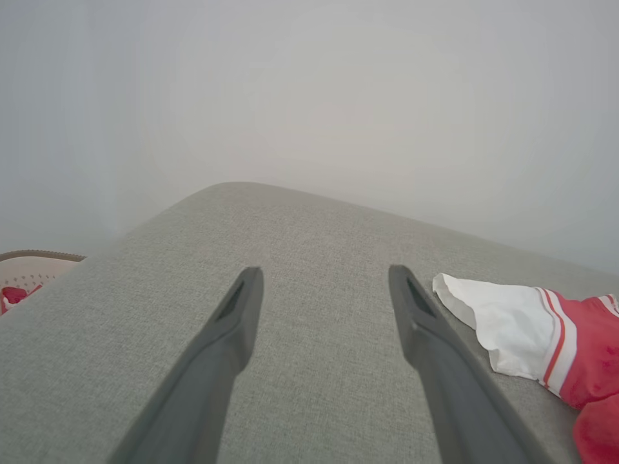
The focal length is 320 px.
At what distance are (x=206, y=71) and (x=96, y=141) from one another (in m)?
0.34

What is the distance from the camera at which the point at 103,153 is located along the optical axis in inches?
29.49

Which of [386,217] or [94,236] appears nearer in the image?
[386,217]

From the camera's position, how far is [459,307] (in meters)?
0.29

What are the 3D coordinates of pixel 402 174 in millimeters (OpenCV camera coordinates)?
(179, -112, 603)

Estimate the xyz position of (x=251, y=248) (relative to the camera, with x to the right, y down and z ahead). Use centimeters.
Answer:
(-6.4, 1.8, 35.6)

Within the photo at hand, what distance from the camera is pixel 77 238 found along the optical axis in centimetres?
76.3

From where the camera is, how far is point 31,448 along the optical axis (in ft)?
0.61

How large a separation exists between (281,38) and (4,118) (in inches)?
19.32

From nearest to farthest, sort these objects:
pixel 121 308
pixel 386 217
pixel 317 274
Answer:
pixel 121 308
pixel 317 274
pixel 386 217

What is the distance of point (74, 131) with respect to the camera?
2.219 ft

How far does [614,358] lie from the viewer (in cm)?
22.7

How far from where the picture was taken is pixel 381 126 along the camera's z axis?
567 millimetres

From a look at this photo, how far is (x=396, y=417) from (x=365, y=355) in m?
0.05

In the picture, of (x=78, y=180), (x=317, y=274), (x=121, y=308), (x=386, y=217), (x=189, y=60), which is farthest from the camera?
(x=78, y=180)

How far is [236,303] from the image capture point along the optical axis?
0.295ft

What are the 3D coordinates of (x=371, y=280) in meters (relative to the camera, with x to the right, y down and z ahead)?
(0.064, 0.050, 0.328)

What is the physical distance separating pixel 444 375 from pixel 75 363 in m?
0.26

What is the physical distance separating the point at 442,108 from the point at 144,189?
2.217 ft

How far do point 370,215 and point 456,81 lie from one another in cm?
27.6

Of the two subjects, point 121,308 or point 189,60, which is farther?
point 189,60

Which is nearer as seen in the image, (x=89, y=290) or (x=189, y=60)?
(x=89, y=290)

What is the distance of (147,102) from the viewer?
25.98 inches
